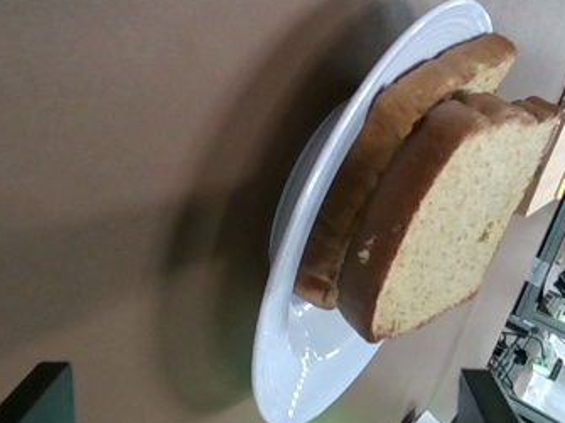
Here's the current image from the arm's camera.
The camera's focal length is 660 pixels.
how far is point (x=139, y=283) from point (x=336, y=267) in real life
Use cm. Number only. 8.8
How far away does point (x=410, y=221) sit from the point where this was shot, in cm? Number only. 23.6
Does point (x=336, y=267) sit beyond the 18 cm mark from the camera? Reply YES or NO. YES
